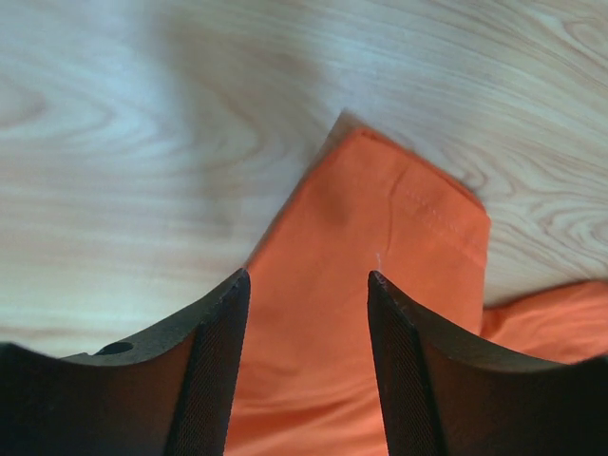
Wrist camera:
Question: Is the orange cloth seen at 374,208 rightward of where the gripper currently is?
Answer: Yes

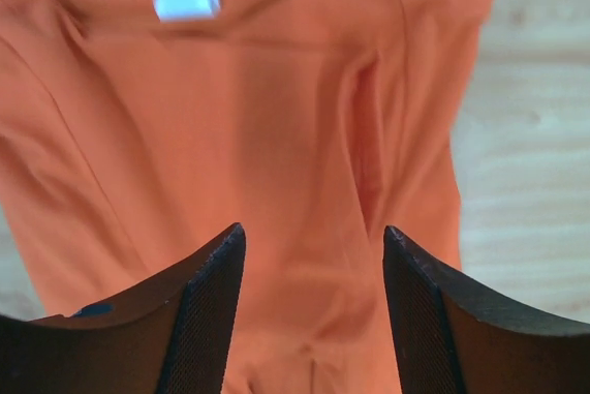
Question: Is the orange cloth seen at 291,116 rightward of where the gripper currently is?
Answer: No

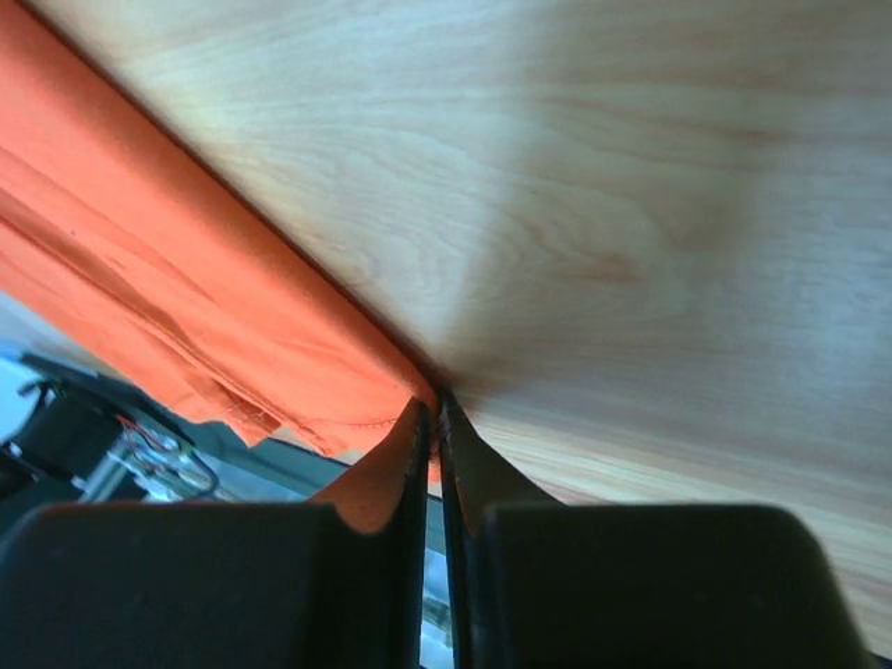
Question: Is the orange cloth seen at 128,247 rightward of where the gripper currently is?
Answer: No

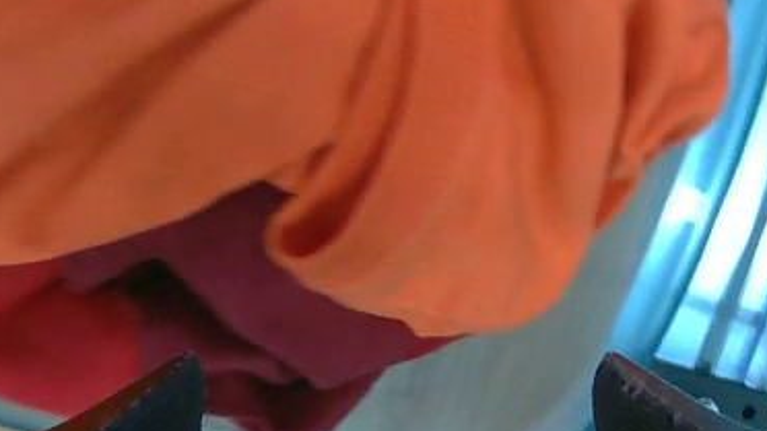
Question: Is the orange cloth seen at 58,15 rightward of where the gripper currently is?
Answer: No

